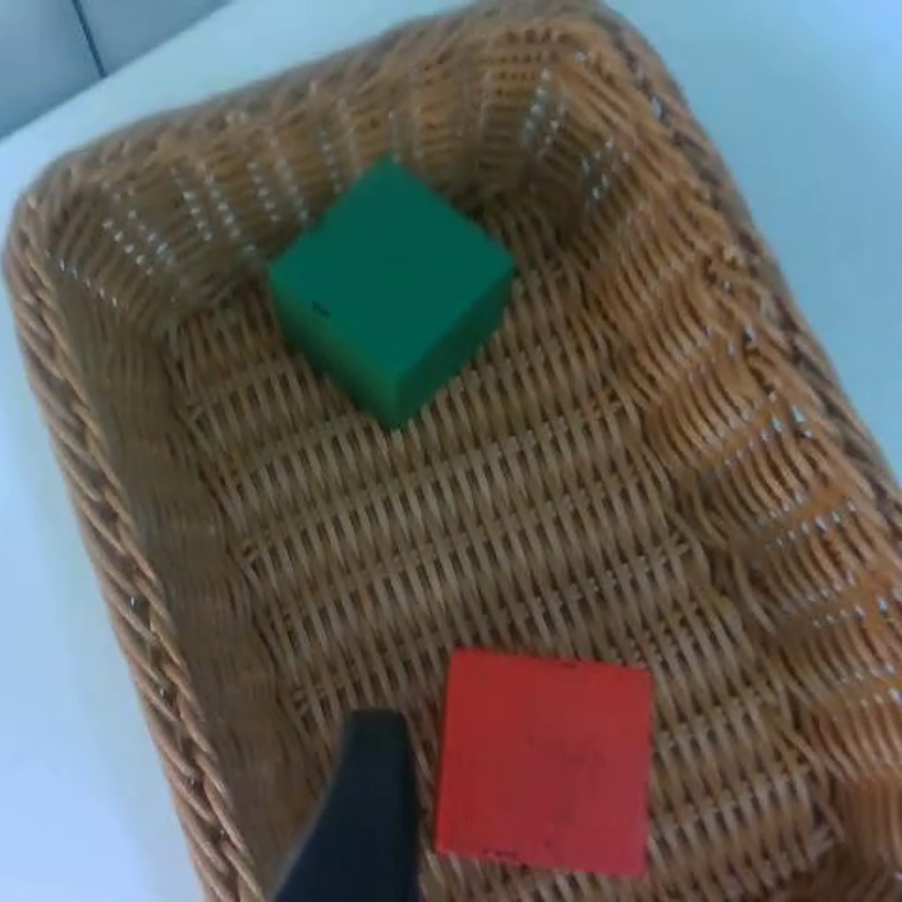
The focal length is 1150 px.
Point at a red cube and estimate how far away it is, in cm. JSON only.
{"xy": [544, 762], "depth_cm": 28.0}
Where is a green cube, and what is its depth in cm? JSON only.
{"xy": [393, 286], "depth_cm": 31.7}
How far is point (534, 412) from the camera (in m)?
0.357
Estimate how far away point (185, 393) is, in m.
0.365
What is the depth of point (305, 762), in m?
0.332
